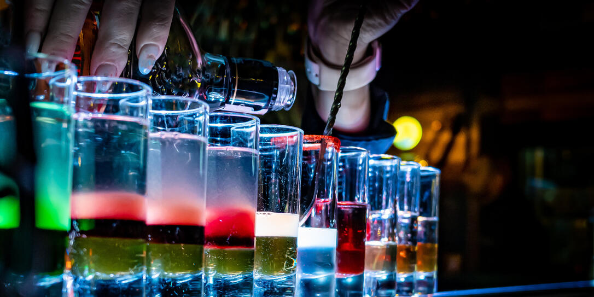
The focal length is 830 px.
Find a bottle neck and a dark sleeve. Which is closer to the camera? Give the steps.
Bottle neck: at (250, 85), depth ≈ 58.3 cm
Dark sleeve: at (364, 138), depth ≈ 84.7 cm
Compare the depths: 58.3 < 84.7
Closer to the camera: bottle neck
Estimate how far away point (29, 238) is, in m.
0.400
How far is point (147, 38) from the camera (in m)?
0.521
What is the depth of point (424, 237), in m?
0.725
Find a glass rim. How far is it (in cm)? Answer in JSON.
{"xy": [112, 80], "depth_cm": 43.9}
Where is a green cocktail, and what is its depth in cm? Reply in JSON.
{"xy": [52, 163], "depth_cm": 40.9}
